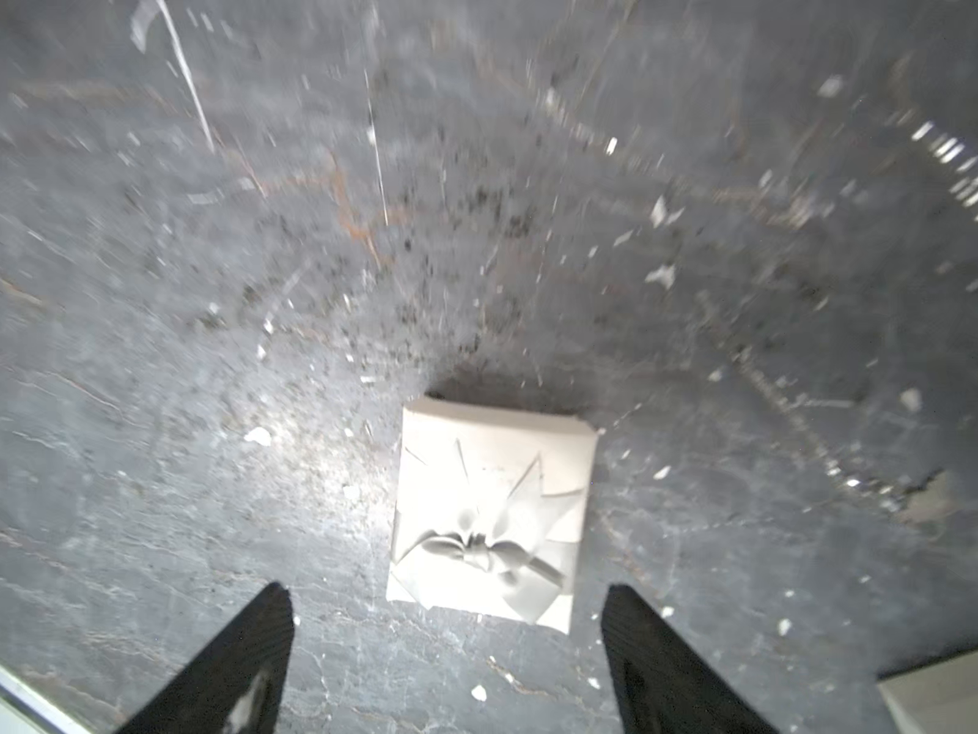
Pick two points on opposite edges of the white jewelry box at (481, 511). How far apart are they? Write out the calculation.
True span: about 7.0 cm
Edges: (395, 499), (583, 527)
Span in the image = sqrt((583 - 395)^2 + (527 - 499)^2) = 190 px
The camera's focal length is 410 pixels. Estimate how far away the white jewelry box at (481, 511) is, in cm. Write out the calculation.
Distance from the camera = focal length * true span / span in the image = 410 * 7.0 / 190 = 15.1 cm
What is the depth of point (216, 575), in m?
0.204
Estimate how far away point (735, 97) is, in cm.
16.0
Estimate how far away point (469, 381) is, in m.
0.182
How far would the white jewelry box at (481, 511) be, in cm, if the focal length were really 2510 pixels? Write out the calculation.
Distance from the camera = focal length * true span / span in the image = 2510 * 7.0 / 190 = 92.5 cm
